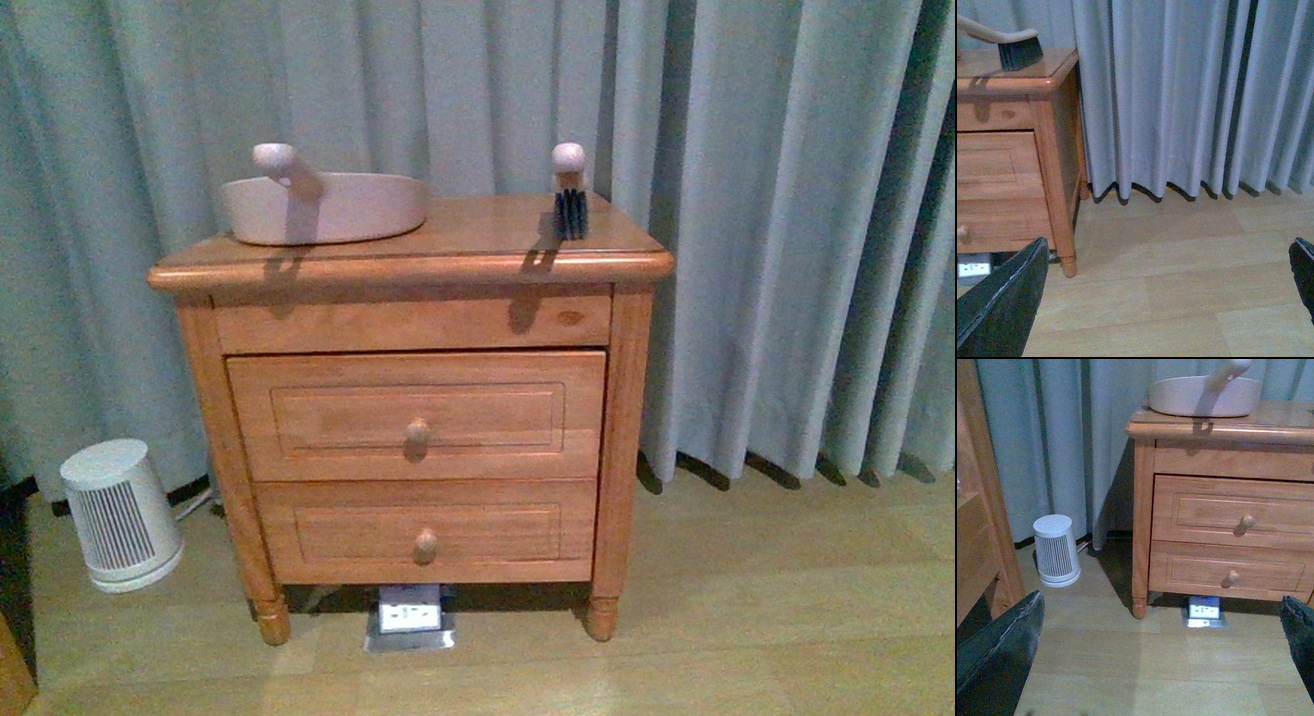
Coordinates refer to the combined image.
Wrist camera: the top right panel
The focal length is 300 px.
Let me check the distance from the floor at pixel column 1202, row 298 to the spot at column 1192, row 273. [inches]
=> 3.3 inches
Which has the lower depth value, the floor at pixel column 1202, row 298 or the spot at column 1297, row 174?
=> the floor at pixel column 1202, row 298
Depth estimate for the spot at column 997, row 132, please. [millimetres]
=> 559 millimetres
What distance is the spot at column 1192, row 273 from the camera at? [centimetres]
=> 81.0 centimetres
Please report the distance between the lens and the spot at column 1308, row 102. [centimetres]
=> 85.5 centimetres
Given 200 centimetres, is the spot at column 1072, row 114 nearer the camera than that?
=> yes
